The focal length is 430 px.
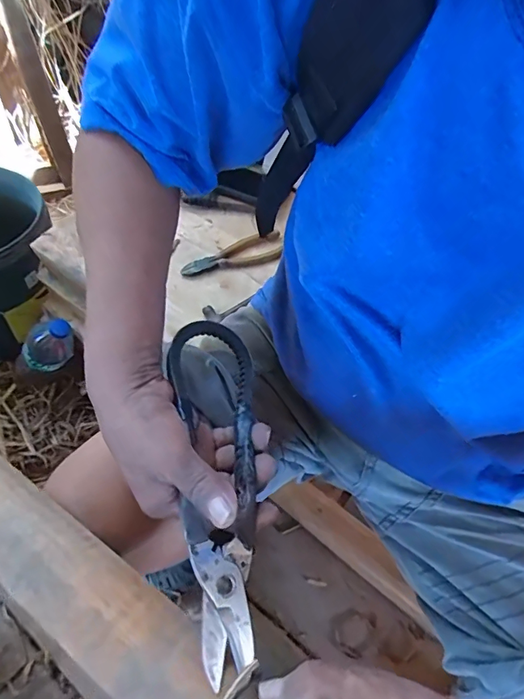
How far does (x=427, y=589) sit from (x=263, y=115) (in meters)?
0.429

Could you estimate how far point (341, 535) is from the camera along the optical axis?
633 mm

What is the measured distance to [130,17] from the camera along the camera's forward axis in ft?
0.840

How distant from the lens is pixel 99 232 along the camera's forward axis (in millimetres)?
306

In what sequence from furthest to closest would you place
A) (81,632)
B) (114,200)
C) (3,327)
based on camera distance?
(3,327) → (114,200) → (81,632)

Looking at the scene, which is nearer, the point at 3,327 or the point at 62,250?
the point at 62,250

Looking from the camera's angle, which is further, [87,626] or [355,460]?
[355,460]

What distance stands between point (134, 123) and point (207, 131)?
2.15 inches

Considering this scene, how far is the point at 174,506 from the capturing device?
27.4 centimetres

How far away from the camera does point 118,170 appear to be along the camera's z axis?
0.310 metres

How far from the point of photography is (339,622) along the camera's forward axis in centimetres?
73.4

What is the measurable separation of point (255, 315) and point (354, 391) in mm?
156

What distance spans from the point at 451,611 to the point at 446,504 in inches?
3.98

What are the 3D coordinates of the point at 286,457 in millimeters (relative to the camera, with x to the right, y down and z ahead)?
(23, 103, 412)

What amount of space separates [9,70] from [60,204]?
19.22 inches

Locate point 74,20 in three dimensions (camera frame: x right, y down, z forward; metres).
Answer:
(-0.569, -0.995, 1.311)

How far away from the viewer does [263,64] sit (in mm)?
224

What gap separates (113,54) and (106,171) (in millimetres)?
74

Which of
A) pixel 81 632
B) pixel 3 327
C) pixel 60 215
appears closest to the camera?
pixel 81 632

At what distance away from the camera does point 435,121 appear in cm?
19.0

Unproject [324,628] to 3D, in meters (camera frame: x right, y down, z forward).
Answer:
(0.105, 0.469, 0.728)

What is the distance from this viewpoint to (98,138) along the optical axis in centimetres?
30.6

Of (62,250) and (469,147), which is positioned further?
(62,250)
